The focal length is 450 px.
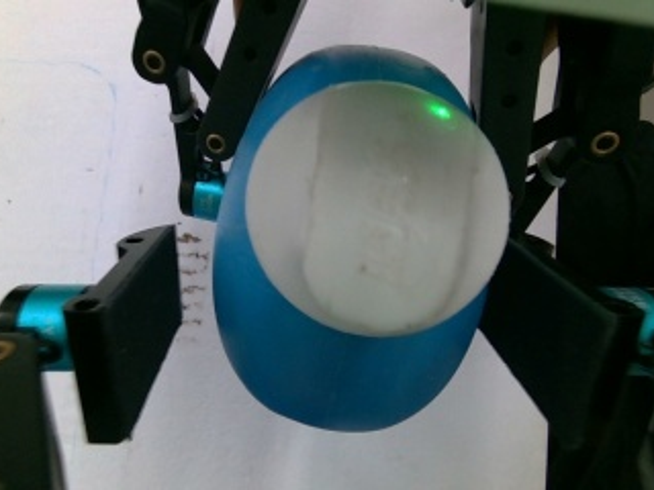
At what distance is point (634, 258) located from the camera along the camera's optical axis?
43.6 cm

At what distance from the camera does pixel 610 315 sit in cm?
7.4

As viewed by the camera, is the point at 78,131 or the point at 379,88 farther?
the point at 78,131

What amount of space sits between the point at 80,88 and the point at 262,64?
0.245m

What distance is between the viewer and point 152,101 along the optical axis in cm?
29.9

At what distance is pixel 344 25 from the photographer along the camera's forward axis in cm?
31.0

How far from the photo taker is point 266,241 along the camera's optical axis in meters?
0.074

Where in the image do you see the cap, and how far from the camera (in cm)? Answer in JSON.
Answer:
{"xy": [377, 205], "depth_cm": 7.1}

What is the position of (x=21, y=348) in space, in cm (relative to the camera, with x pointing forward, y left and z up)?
(6.6, 4.9, -1.6)

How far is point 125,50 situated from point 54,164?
0.313 ft

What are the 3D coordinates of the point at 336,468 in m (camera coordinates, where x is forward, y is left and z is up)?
(0.279, -0.005, -0.140)

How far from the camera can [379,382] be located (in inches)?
4.45

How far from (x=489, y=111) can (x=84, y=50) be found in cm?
30.0

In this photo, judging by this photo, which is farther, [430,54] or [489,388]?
[430,54]

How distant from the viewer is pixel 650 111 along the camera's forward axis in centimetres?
96.3

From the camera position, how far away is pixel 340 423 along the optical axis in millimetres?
122

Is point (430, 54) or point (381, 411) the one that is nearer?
point (381, 411)

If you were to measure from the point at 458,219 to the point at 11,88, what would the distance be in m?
0.349
